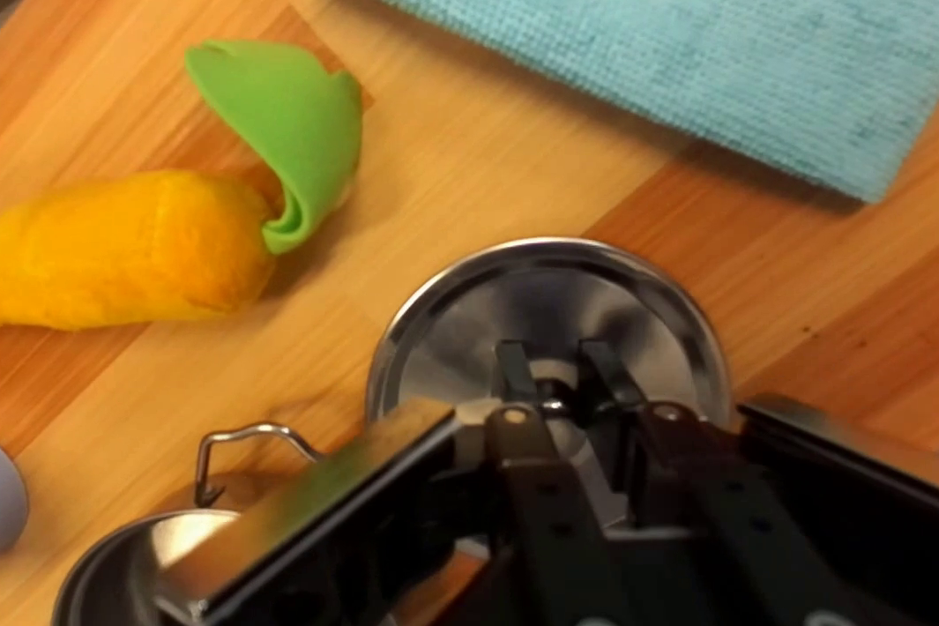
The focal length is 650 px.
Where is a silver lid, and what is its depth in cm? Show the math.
Position in the image: (439, 361)
Edges: (387, 328), (712, 332)
Apparent size = √((712 - 387)² + (332 - 328)²) = 325 px
True size ≈ 8.6 cm
Distance = focal length × true size / apparent size = 650 × 8.6 / 325 = 17.2 cm
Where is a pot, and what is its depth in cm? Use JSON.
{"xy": [100, 573], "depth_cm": 18.5}
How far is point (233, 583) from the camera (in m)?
0.083
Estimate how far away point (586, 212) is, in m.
0.166
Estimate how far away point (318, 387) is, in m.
0.185
